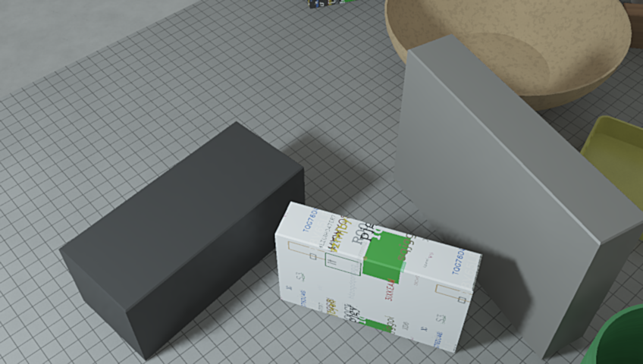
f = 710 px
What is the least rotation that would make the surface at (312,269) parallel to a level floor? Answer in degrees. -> 90
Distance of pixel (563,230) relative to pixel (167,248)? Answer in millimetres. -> 199
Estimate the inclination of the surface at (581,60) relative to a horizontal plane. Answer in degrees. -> 39
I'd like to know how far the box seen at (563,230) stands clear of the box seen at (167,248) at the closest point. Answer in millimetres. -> 68
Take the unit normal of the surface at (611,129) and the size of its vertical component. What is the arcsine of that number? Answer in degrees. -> 0
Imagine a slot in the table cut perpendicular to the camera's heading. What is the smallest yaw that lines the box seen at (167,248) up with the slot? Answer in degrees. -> 48
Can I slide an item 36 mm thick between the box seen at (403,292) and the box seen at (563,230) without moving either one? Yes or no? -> no
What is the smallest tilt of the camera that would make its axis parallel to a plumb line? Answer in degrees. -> 40
